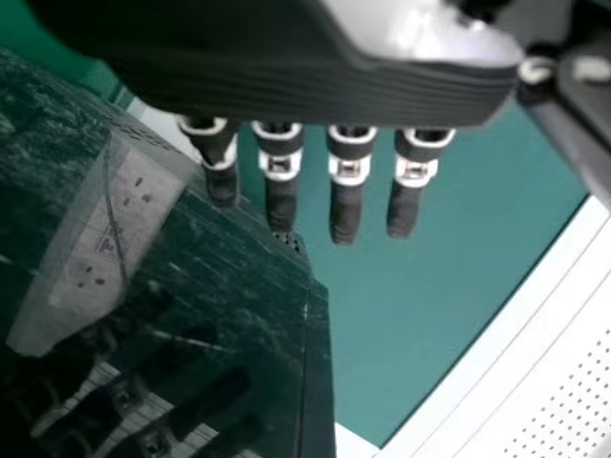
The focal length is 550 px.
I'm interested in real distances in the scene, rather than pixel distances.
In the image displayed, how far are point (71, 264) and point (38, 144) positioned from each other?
0.303 feet

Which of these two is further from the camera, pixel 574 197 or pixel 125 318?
pixel 574 197

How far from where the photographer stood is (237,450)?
0.124 m

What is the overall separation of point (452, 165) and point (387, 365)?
0.294m

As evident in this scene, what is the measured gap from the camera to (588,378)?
2.428 feet

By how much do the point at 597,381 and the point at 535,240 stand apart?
25.2 centimetres

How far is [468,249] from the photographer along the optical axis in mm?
724

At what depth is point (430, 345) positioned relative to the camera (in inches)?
29.40

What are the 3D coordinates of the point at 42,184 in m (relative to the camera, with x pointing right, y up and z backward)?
(-0.097, 0.017, -0.188)

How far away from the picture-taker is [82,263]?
0.157 metres

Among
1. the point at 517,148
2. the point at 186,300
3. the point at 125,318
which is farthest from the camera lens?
the point at 517,148

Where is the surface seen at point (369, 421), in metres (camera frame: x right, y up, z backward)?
(0.093, -0.282, -0.768)

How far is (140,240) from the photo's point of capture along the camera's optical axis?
0.664 feet

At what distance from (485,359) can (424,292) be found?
5.29 inches

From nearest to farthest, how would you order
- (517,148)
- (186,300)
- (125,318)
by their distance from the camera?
1. (125,318)
2. (186,300)
3. (517,148)

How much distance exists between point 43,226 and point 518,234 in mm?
671

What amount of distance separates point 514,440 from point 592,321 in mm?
215

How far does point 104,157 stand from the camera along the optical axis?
0.267 metres

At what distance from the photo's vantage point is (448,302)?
2.415 ft

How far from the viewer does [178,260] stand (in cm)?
20.8

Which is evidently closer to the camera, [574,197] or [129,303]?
[129,303]

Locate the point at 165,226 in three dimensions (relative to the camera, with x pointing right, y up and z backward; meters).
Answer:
(-0.061, 0.001, -0.234)

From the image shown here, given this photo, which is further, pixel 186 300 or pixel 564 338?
pixel 564 338
